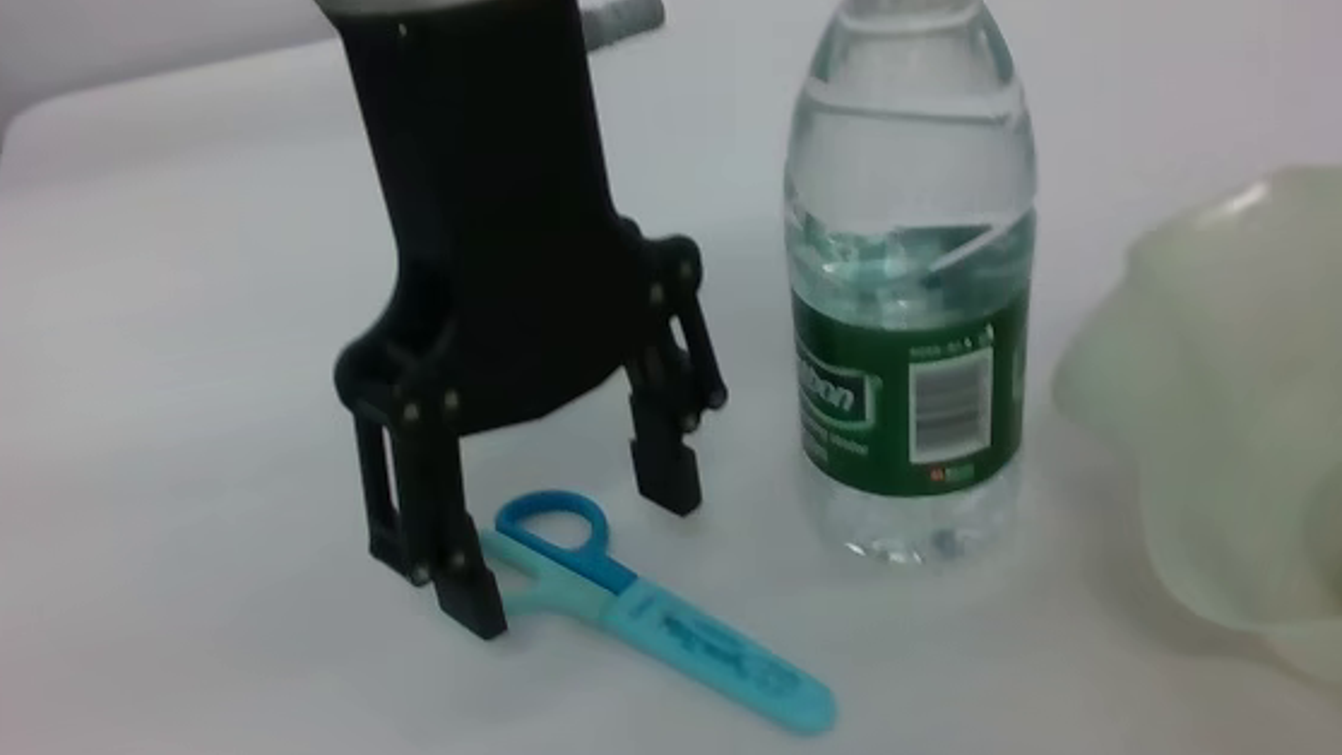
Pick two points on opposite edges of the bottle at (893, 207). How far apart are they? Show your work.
Physical size: about 5.6 cm
Endpoints: (787, 207), (1032, 207)
Size in pixels = 1032 - 787 = 245 px
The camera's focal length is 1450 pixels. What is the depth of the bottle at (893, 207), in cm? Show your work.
Distance = focal length * physical size / size in pixels = 1450 * 5.6 / 245 = 33.1 cm
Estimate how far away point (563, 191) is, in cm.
31.0
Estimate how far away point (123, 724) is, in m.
0.385
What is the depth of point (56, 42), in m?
0.717
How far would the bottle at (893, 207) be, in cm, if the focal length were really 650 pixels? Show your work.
Distance = focal length * physical size / size in pixels = 650 * 5.6 / 245 = 14.9 cm
